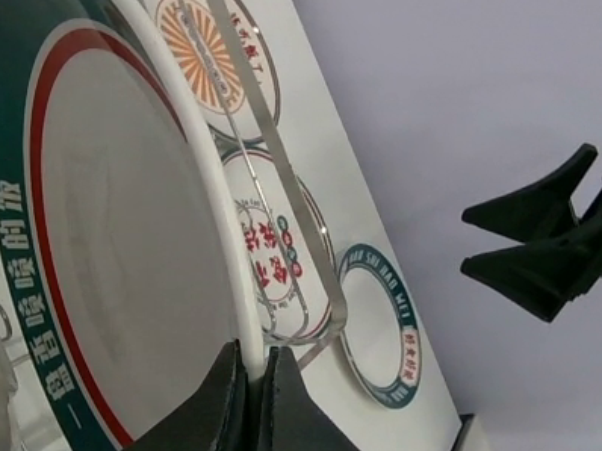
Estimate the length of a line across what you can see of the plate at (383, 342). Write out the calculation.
Actual size ≈ 19.7 cm
Opposite edges: (375, 249), (386, 406)
Apparent size = √((386 - 375)² + (406 - 249)²) = 157 px
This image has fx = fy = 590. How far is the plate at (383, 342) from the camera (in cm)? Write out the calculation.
Distance = focal length · actual size / apparent size = 590 · 19.7 / 157 = 74.0 cm
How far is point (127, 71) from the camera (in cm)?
15.6
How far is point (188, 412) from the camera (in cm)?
9.7
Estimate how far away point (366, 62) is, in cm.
81.7
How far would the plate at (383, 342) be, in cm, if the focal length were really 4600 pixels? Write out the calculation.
Distance = focal length · actual size / apparent size = 4600 · 19.7 / 157 = 577.2 cm
